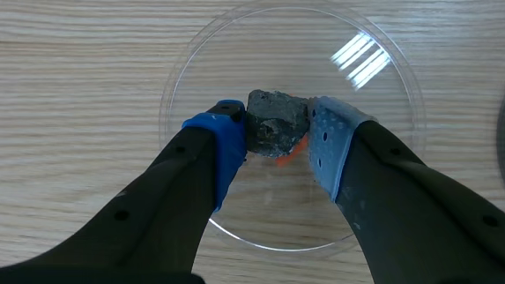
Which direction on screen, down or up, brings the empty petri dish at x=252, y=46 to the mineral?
down
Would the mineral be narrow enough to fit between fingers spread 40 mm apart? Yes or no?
Yes.
